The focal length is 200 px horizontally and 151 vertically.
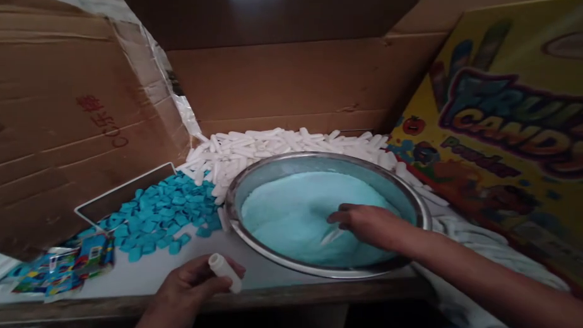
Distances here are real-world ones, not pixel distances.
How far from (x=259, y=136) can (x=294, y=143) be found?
0.115 meters

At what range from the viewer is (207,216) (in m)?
0.444

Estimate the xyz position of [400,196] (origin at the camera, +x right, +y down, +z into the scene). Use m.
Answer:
(0.217, 0.086, 0.452)

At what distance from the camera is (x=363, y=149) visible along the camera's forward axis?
68.6 centimetres

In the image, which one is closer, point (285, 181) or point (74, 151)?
point (74, 151)

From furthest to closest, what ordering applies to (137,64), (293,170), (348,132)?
(348,132), (293,170), (137,64)

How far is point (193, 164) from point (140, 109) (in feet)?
0.761

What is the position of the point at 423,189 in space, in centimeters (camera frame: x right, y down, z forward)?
(33.8, 8.9, 59.3)

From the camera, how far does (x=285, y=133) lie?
2.132ft

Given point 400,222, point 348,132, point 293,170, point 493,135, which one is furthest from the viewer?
point 348,132

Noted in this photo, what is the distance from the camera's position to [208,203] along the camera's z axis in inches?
18.28

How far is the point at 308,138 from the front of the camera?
0.665 meters

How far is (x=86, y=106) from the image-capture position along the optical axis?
0.937 ft

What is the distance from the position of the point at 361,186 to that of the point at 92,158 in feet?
1.924

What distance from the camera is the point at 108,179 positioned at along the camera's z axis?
36.8 cm

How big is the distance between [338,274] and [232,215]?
0.656 ft

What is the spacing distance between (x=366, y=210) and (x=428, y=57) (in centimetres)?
54.5

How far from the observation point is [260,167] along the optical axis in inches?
19.92

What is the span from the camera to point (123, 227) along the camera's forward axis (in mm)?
390

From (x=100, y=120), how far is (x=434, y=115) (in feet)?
2.419

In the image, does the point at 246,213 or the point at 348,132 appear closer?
the point at 246,213

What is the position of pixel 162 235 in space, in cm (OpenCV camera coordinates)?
(-28.0, 20.9, 39.3)

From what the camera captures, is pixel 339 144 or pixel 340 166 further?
pixel 339 144
